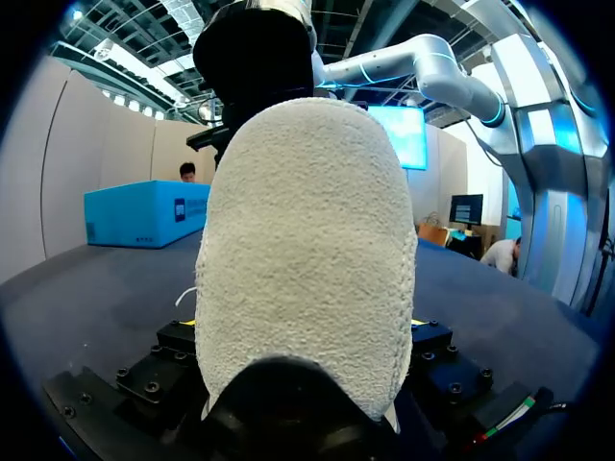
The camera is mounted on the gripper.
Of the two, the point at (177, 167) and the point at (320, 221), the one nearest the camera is the point at (320, 221).
